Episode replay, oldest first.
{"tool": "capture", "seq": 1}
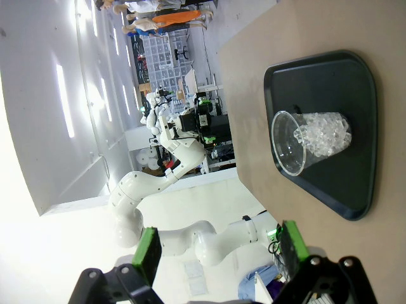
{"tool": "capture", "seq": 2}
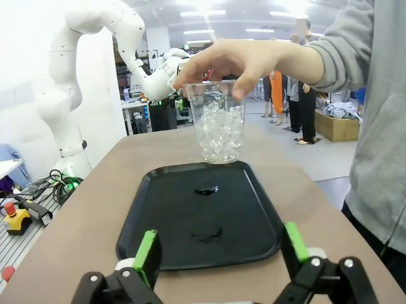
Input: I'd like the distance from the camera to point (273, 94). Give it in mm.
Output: 3927 mm
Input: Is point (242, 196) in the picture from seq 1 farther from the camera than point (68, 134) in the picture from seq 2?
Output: Yes
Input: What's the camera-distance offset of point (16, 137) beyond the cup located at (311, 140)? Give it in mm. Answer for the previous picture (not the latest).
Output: 1524 mm
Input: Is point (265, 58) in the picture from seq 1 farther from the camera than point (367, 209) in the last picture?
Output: Yes
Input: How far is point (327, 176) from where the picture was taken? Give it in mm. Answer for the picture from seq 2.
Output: 2264 mm
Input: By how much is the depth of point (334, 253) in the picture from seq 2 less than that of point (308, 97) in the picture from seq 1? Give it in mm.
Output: 106 mm
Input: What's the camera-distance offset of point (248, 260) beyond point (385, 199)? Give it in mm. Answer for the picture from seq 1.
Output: 2021 mm
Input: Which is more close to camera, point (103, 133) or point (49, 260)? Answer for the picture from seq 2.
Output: Point (49, 260)
